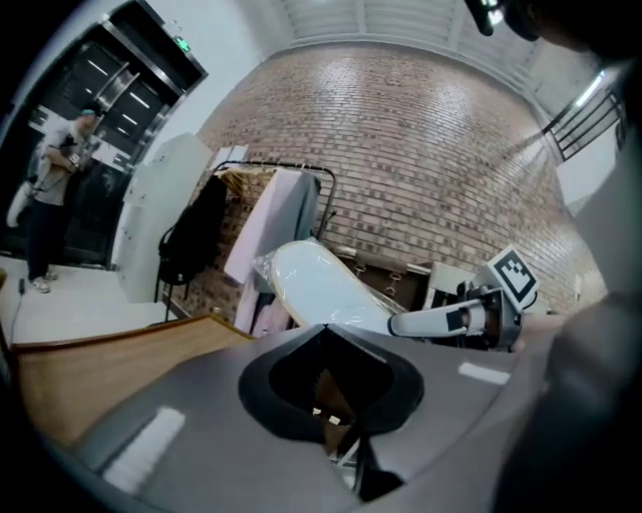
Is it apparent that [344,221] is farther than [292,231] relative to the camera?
Yes

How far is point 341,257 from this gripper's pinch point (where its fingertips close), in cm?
36.1

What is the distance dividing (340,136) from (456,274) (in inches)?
51.54

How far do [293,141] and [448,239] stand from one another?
4.878ft

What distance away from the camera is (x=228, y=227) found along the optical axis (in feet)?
3.85

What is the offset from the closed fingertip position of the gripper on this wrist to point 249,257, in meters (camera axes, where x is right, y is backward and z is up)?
(-0.281, -0.430, 0.041)

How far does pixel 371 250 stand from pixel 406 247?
23.3cm

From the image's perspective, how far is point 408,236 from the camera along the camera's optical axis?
2.975 ft

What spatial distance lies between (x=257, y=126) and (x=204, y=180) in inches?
33.44

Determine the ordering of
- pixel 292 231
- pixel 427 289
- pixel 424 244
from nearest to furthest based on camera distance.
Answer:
pixel 427 289, pixel 292 231, pixel 424 244

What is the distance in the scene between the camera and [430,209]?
0.90 meters

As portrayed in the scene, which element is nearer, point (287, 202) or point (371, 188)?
point (287, 202)

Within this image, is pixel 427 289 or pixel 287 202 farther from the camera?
pixel 287 202

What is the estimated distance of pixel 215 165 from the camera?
1347 millimetres

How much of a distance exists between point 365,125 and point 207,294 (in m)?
2.04

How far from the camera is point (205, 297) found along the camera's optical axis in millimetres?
1132

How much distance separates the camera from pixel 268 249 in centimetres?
51.9

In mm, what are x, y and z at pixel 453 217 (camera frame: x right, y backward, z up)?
(941, -860, 256)

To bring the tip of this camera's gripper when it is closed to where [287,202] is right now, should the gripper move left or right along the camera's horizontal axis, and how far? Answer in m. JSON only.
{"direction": "left", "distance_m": 0.139}

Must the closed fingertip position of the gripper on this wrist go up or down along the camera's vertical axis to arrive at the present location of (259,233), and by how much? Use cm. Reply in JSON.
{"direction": "up", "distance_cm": 13.0}

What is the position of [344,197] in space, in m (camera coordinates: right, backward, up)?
(0.161, -1.018, 0.393)

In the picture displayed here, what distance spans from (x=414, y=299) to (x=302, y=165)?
3.016ft

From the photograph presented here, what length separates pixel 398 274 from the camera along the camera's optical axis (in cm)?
40.6

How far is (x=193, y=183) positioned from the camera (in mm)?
1314

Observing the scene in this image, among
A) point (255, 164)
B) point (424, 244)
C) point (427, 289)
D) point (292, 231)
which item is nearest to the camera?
point (427, 289)

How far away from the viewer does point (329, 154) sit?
108.8 cm

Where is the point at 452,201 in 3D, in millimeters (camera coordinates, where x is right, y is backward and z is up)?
(962, -872, 382)
